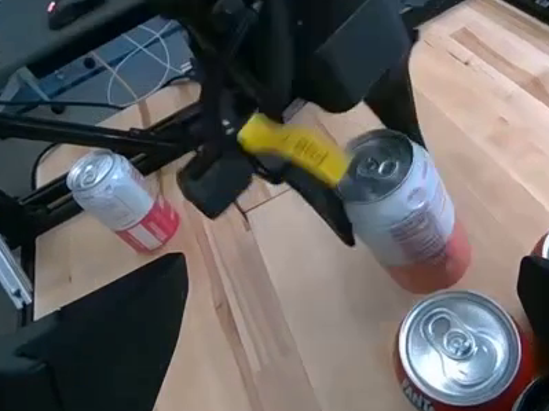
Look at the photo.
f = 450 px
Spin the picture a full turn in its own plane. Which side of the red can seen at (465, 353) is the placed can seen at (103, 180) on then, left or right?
left

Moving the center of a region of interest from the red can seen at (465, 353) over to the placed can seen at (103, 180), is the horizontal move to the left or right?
left

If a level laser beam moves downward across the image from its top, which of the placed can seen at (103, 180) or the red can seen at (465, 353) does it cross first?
the placed can

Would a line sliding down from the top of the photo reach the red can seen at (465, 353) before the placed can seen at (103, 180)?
no

